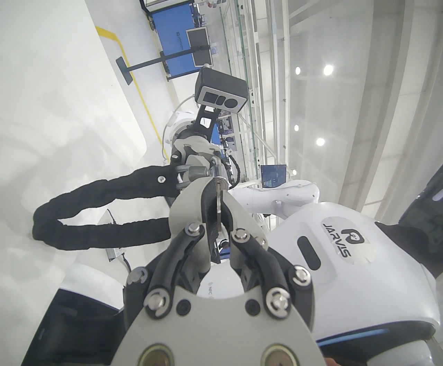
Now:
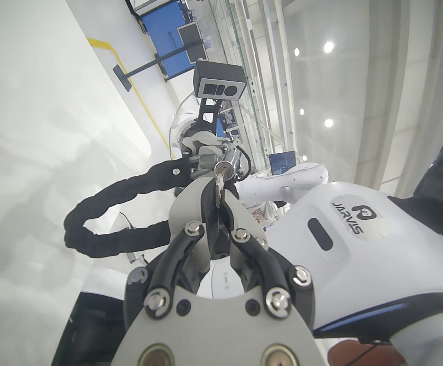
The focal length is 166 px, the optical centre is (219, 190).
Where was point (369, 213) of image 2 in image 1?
[358, 238]
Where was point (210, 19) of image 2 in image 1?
[219, 27]
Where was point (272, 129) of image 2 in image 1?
[267, 141]
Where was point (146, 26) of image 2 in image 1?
[155, 23]
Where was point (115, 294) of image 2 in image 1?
[90, 292]
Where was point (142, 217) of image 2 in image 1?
[127, 214]
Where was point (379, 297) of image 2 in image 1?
[361, 321]
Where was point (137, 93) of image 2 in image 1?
[137, 88]
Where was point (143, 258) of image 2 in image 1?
[123, 256]
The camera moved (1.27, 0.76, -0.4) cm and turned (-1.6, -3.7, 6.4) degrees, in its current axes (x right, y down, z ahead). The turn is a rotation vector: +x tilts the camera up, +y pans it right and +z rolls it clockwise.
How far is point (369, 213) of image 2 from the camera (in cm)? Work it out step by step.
Same point in image 1: (358, 238)
Lens distortion: too large to triangulate
Depth by eye ≈ 26.0 cm
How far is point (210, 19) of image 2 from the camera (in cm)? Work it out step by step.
Same point in image 1: (219, 27)
Lens distortion: too large to triangulate
Depth by eye ≈ 432.5 cm
